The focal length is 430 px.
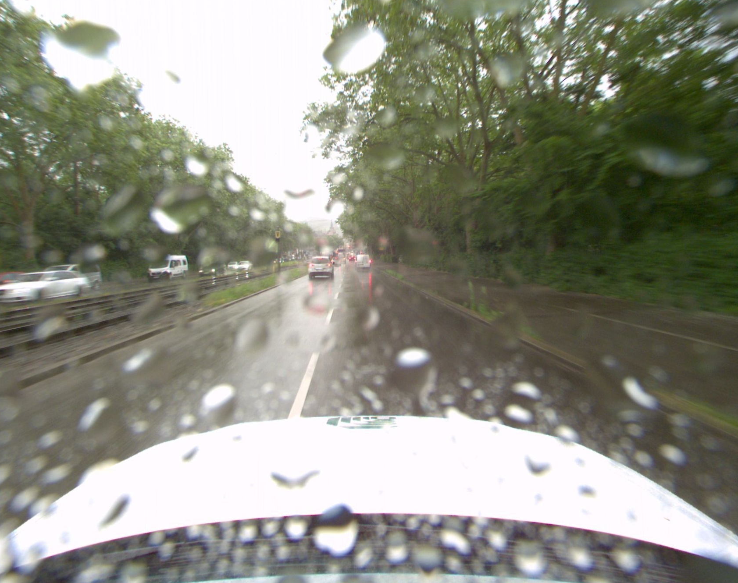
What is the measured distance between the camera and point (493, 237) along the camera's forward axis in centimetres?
2297

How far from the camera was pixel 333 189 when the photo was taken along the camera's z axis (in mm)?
47637

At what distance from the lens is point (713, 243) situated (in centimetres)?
900

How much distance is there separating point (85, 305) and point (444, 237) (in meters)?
24.3

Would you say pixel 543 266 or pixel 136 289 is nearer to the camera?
pixel 543 266

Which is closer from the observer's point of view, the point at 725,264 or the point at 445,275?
the point at 725,264

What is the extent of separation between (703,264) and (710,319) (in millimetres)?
1771

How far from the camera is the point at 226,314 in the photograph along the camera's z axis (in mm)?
11960

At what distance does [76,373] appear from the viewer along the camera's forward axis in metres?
5.86

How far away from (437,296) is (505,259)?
685cm

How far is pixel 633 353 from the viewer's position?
20.0 ft

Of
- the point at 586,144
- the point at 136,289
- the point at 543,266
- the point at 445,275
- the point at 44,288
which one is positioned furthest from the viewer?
the point at 445,275

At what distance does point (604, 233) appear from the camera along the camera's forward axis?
41.0ft

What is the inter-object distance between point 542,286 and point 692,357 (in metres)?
10.7

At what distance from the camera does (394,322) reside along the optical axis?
10003mm

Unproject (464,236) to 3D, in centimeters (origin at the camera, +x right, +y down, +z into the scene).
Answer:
(654, -380, 2947)

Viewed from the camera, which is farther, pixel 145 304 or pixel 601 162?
pixel 145 304

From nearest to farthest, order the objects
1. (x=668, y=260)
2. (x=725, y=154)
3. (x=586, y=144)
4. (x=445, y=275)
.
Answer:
(x=725, y=154) → (x=668, y=260) → (x=586, y=144) → (x=445, y=275)

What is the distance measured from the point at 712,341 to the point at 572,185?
7864mm

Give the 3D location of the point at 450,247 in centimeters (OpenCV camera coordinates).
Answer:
(620, -344, 3300)

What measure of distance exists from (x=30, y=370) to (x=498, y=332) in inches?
307

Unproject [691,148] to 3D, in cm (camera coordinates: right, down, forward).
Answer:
(1140, -504, 1508)

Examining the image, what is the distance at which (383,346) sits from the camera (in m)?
7.33
